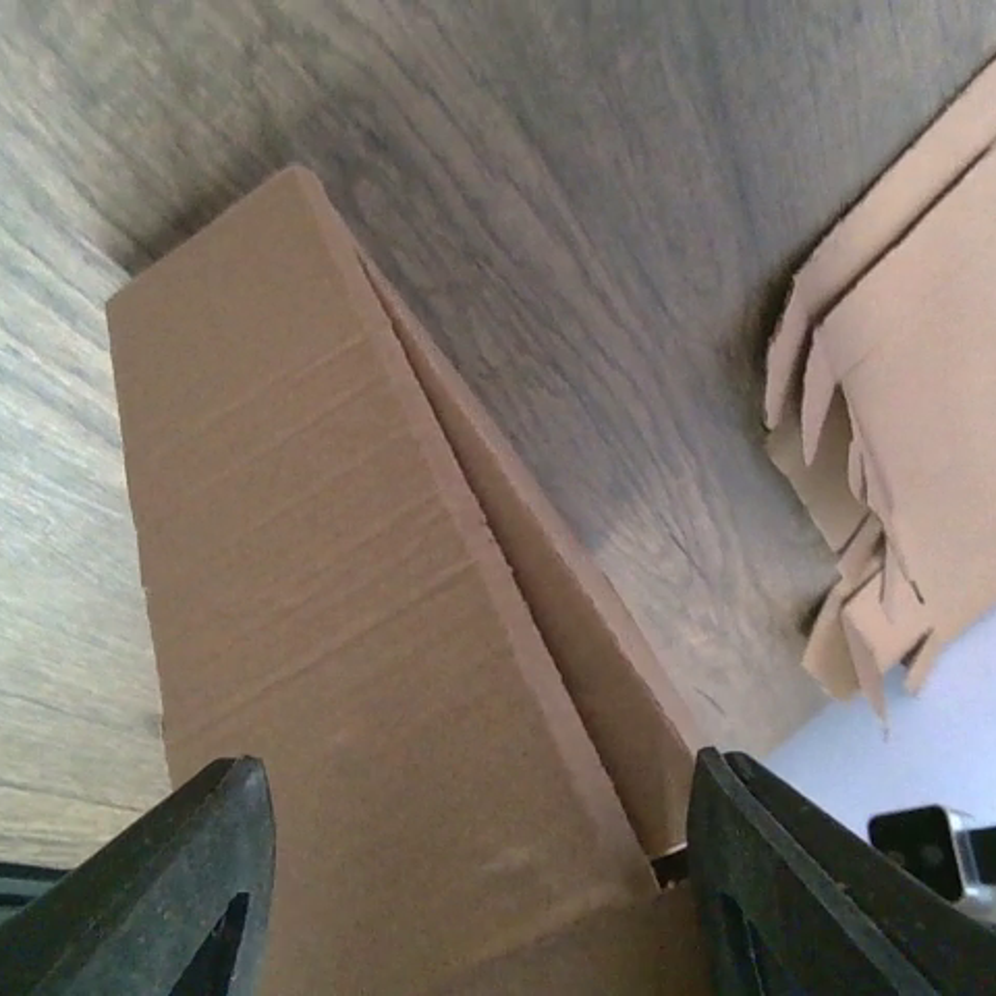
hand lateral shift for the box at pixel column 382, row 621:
left: 1.6 centimetres
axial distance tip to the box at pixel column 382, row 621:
3.9 centimetres
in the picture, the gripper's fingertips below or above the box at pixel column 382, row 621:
below
